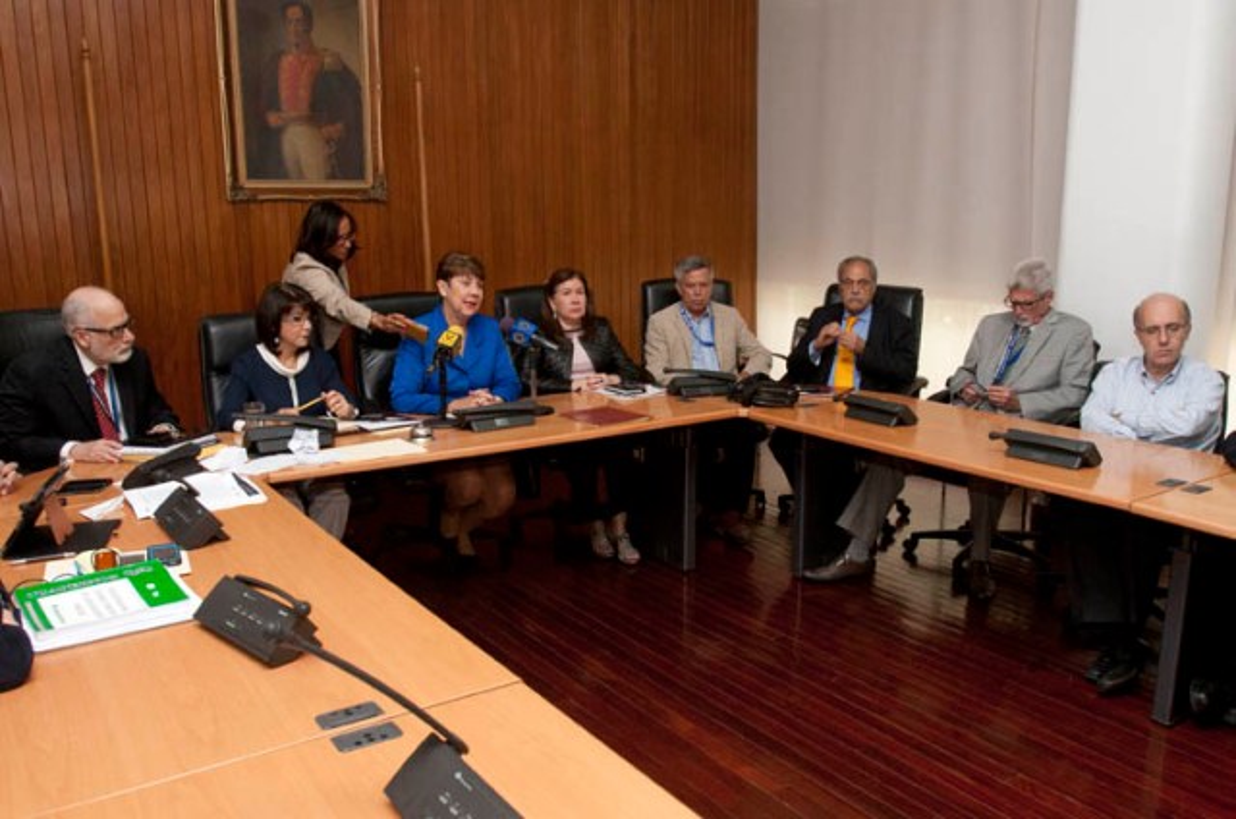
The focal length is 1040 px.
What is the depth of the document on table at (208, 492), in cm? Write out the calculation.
Edge pixels: (124, 500), (259, 487)
True span across the line of sight ≈ 35.2 cm
Apparent span = √((259 - 124)² + (500 - 487)²) = 136 px
Depth = focal length · true span / apparent span = 1040 · 35.2 / 136 = 269.2 cm
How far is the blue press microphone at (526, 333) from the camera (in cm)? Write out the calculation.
Edge pixels: (502, 319), (557, 350)
True span across the line of sight ≈ 24.2 cm
Apparent span = √((557 - 502)² + (350 - 319)²) = 63 px
Depth = focal length · true span / apparent span = 1040 · 24.2 / 63 = 399.5 cm
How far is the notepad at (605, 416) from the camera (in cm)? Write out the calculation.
Edge pixels: (563, 414), (648, 417)
True span across the line of sight ≈ 30.6 cm
Apparent span = √((648 - 563)² + (417 - 414)²) = 85 px
Depth = focal length · true span / apparent span = 1040 · 30.6 / 85 = 374.4 cm
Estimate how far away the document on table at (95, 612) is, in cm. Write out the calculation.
Edge pixels: (21, 625), (191, 589)
True span across the line of sight ≈ 31.9 cm
Apparent span = √((191 - 21)² + (625 - 589)²) = 174 px
Depth = focal length · true span / apparent span = 1040 · 31.9 / 174 = 190.7 cm
